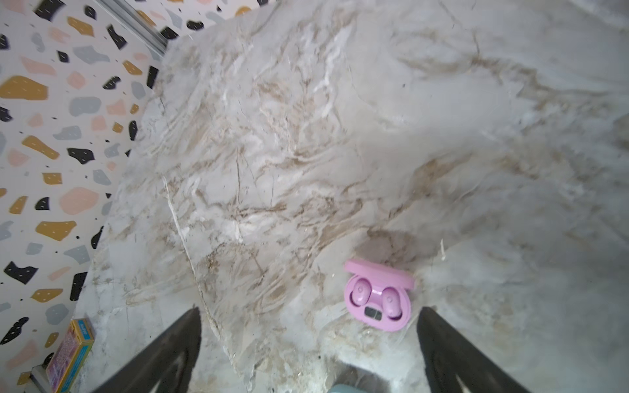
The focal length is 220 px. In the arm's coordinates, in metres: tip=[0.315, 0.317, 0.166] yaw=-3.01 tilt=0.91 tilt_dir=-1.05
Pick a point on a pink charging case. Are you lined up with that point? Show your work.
Pink charging case: at (376, 296)
Going straight down, the gripper lands at: (367, 298)
Error right in the picture ~ 0.008 m
Error up in the picture ~ 0.001 m
Picture right, in the arm's axes = (cos(yaw), sin(yaw)) = (cos(-3.01), sin(-3.01)) = (-0.991, -0.131)
Picture up, in the arm's axes = (-sin(yaw), cos(yaw)) = (0.131, -0.991)
Move = error right * picture right + error up * picture up = 0.008 * (-0.991, -0.131) + 0.001 * (0.131, -0.991) = (-0.008, -0.002) m
Goal = tip + move = (0.315, 0.317) + (-0.008, -0.002) = (0.307, 0.315) m
Length of the move = sqrt((-0.008)**2 + (-0.002)**2) = 0.008 m
Lined up (within 0.02 m)? 0.008 < 0.02, so yes
